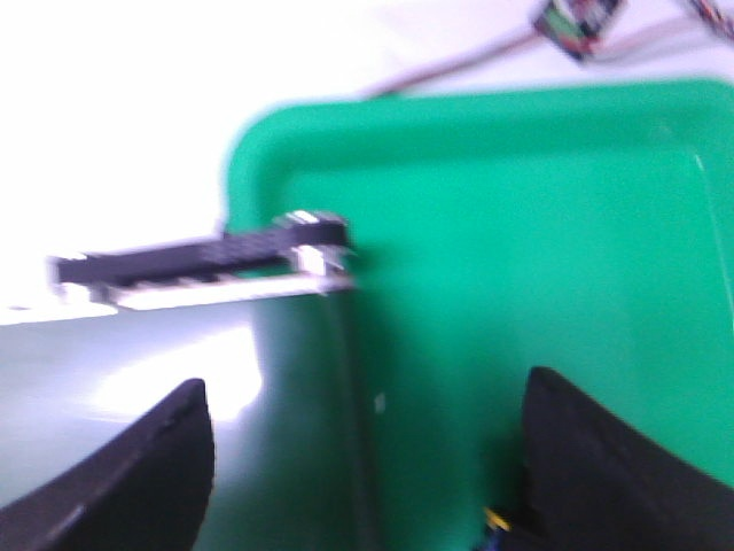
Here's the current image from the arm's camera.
Along the viewing direction, how far away is the spot at <533, 476>? Measure in cm. A rough figure will do. Leave out the unit. 11
Please give distance of the spot at <630, 109> from the spot at <507, 218>. Measure in cm. A rough figure will do. Leave out the unit. 7
What is the distance between the camera and the spot at <43, 277>? Measure in cm. A rough figure will do. Leave out the unit. 26
How far is the spot at <507, 218> from where the picture was taken? Measure in cm. A rough figure will do. Leave out the unit. 28
How far back from the lens is the spot at <65, 67>? Measure in cm. A rough figure will do. Leave out the unit. 28
